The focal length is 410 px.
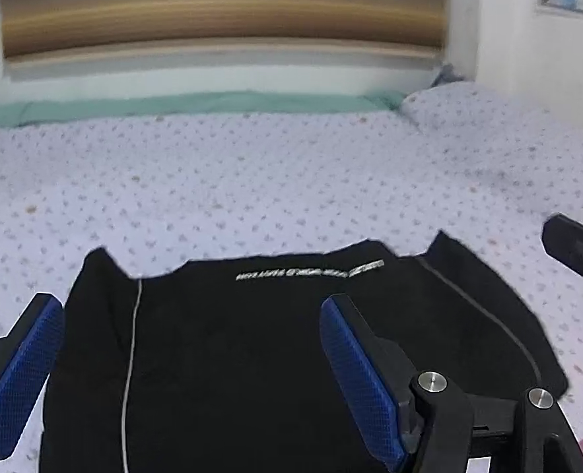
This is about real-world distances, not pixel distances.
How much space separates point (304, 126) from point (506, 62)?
75.8cm

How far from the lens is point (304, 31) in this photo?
3.583ft

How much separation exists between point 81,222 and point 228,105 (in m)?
0.630

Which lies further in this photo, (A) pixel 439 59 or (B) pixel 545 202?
(A) pixel 439 59

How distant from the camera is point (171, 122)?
40.40 inches

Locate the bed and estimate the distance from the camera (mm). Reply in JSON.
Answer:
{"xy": [138, 187], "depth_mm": 769}

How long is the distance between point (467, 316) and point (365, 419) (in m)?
0.469

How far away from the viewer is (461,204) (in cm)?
82.6

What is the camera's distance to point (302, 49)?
3.676ft

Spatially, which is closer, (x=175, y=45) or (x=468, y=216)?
(x=468, y=216)

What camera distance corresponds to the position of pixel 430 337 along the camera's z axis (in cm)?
47.9

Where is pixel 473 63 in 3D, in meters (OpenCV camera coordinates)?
(0.621, -0.525, 1.154)

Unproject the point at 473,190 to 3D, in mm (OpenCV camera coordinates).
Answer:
(422, -91, 869)

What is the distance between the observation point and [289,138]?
3.391 feet

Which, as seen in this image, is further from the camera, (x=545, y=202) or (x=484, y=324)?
(x=545, y=202)

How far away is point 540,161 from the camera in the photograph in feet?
2.689

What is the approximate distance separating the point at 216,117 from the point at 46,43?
546 mm

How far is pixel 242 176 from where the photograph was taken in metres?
0.859

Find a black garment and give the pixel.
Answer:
[238, 384]
